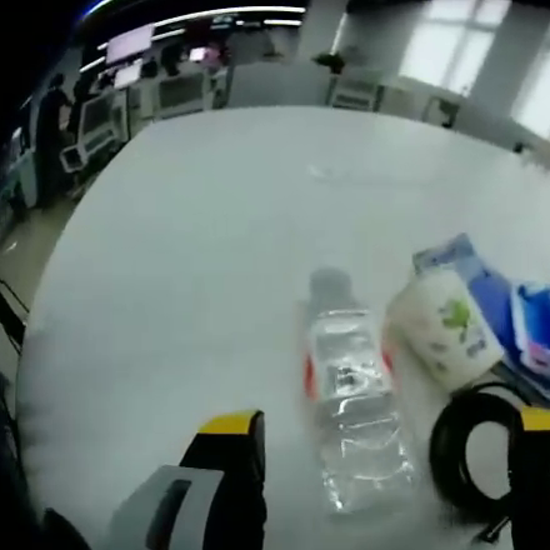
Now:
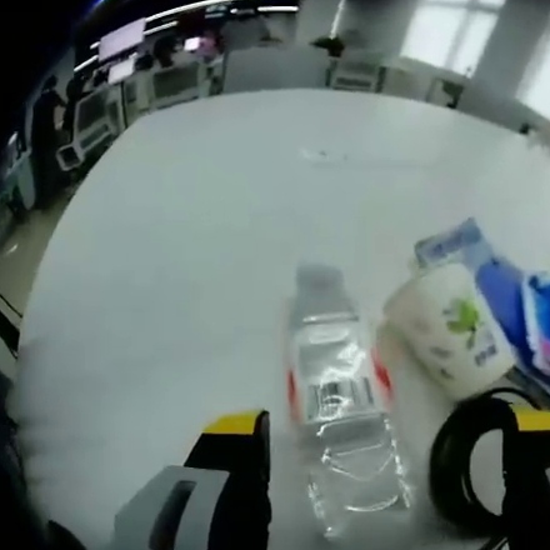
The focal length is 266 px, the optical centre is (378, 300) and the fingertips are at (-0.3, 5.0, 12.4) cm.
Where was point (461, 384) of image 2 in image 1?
[455, 375]
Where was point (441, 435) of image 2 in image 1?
[439, 426]
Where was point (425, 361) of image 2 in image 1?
[424, 356]
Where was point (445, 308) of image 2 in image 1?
[441, 307]
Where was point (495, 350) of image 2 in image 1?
[485, 344]
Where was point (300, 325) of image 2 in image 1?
[316, 318]
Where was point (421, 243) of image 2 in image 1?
[419, 254]
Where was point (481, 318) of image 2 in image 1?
[473, 317]
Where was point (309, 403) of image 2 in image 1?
[326, 384]
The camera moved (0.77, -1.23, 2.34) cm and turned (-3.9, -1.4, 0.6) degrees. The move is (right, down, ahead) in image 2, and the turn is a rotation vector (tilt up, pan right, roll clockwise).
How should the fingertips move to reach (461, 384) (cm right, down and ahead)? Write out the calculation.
Match in image 1: (455, 375)
Lens distortion: small
Without the rotation = (455, 375) rotated by (3.9, 1.4, -0.6) degrees = (461, 355)
Parallax in y = 355 - 384 = -29 px
Pixels from centre = 355 - 300 = 55 px
Depth = (focal length × move down - pixels from centre × move ahead) / parallax = (266 × (-1.23) - 55 × 2.34) / (-29) = (-327.18 - 128.7) / (-29) = -455.88 / (-29) = 15.7 cm
Right of the camera ≈ 5.3 cm
Down from the camera ≈ 5.3 cm
From the fingertips = (right, down, depth) - fingertips = (5.3, 5.3, 15.7) - (-0.3, 5.0, 12.4) = (5.6, 0.3, 3.3) cm
Between the fingers? no
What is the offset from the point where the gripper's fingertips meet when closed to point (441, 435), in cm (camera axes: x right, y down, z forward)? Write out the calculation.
Match in image 1: (439, 426)
Lens distortion: too large to triangulate
Depth by eye ≈ 15.7 cm
Right of the camera ≈ 4.2 cm
Down from the camera ≈ 9.0 cm
From the fingertips = (right, down, depth) - fingertips = (4.2, 9.0, 15.7) - (-0.3, 5.0, 12.4) = (4.5, 4.0, 3.3) cm
Between the fingers? no
